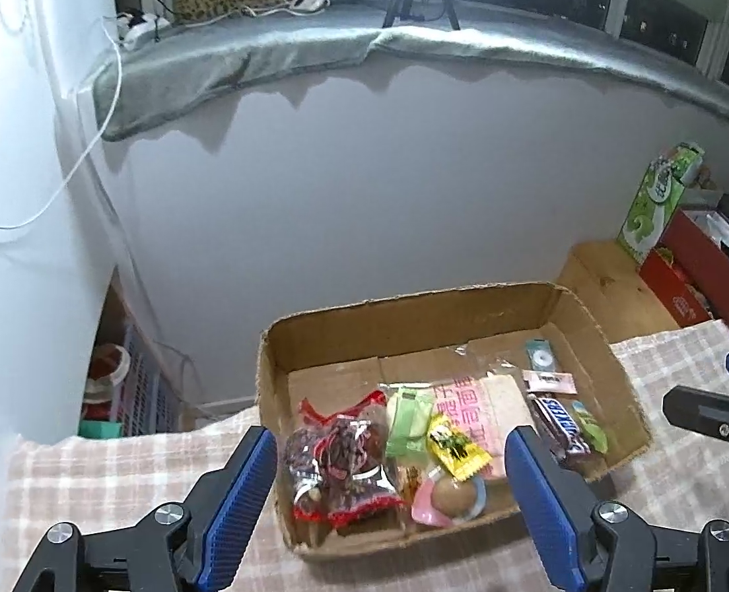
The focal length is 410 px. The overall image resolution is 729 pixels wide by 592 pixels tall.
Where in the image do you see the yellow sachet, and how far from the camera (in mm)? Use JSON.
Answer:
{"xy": [455, 447], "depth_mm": 235}

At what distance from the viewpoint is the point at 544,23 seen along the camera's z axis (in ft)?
3.100

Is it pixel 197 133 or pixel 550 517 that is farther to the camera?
pixel 197 133

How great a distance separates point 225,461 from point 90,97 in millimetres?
517

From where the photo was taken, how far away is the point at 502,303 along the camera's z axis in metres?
0.334

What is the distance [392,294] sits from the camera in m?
0.860

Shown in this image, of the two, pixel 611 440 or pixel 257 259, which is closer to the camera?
pixel 611 440

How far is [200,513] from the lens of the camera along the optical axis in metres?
0.074

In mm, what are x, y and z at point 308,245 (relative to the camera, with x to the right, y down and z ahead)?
(-102, -90, 723)

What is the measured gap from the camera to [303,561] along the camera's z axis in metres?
0.230

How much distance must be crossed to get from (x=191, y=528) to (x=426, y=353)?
292 mm

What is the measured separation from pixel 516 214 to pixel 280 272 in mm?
476

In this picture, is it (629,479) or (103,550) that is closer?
(103,550)

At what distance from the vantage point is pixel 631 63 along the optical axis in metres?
0.659

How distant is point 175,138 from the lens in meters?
0.523

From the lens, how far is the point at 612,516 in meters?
0.065

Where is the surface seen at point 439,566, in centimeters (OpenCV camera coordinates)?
(4.9, 18.3, 22.8)

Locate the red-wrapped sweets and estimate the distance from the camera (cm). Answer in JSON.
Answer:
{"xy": [337, 461], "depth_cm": 22.8}

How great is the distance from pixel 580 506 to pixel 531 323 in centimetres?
30.6
